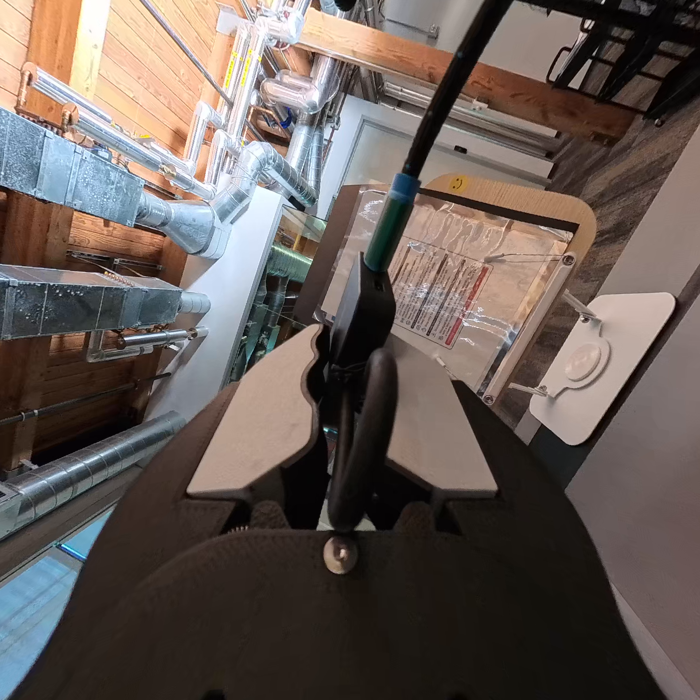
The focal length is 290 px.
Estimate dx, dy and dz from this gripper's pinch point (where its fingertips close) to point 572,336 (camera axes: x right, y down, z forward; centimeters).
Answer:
(38.3, -1.6, 36.0)

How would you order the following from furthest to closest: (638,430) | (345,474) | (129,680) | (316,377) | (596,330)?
(596,330), (638,430), (316,377), (345,474), (129,680)

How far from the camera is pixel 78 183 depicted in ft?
5.115

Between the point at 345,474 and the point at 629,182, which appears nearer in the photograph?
the point at 345,474

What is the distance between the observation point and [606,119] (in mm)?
2181

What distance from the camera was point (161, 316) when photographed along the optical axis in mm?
2392

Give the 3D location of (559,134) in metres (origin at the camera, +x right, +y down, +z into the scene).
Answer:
(2.685, -2.755, 3.758)

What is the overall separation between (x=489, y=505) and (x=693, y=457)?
13.94 inches

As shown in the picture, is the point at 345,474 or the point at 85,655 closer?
the point at 85,655

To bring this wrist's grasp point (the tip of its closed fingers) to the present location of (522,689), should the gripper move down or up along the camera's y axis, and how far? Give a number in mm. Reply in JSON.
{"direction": "down", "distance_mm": 51}

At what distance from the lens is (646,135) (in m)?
1.906

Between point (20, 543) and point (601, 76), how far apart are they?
619.0cm

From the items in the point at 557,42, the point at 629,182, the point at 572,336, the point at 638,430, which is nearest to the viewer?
the point at 638,430

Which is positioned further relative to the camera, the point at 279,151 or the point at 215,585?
the point at 279,151

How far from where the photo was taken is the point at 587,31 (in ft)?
4.931

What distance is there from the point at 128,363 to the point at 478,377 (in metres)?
3.751

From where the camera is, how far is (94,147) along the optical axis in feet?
5.216

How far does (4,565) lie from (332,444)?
3466 mm

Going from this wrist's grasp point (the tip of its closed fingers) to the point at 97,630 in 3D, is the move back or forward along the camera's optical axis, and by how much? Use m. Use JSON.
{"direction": "back", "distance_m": 0.102}

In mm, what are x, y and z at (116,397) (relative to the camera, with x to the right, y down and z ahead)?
(-2525, 518, 3171)

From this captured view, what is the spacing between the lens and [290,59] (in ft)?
9.187

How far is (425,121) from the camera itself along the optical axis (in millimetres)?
90

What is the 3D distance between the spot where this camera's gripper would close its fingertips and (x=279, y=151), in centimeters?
461.1

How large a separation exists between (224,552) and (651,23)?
221.9 centimetres

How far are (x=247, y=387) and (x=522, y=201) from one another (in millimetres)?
440

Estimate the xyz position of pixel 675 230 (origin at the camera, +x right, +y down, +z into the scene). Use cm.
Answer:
(44.1, -16.2, 39.8)

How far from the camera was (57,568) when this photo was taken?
226.2 centimetres
